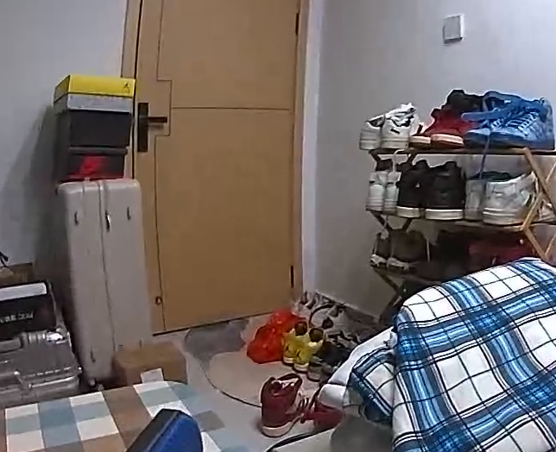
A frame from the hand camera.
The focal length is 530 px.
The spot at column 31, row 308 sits 1.4m from the camera.
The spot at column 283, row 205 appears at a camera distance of 2.5m.
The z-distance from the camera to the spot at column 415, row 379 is 0.4m.
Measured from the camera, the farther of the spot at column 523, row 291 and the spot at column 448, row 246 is the spot at column 448, row 246.
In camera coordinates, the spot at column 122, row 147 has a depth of 1.8m.
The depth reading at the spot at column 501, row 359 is 0.4m.
